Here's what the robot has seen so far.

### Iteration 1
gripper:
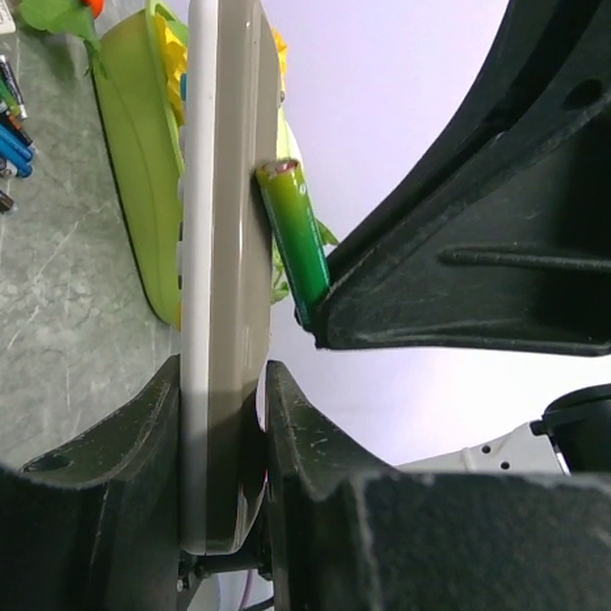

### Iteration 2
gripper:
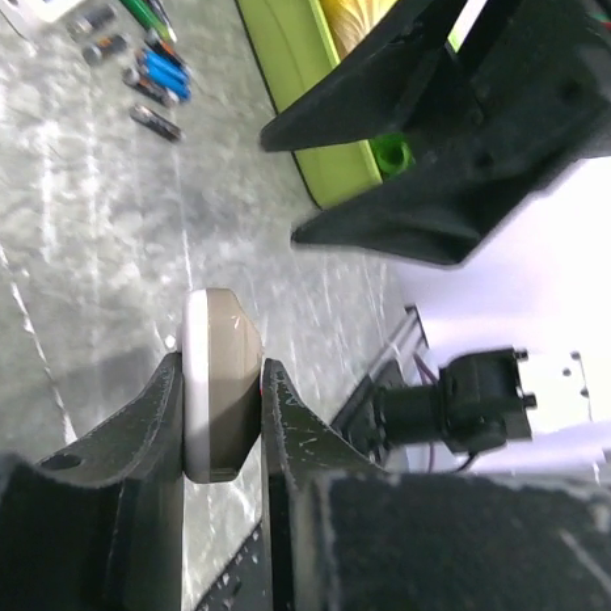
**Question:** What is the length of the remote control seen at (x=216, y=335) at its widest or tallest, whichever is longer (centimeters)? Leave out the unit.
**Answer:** 4.7

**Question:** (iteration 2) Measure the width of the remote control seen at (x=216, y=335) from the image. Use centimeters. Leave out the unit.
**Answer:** 1.8

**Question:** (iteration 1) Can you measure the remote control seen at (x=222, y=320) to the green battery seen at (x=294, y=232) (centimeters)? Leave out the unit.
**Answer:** 2.6

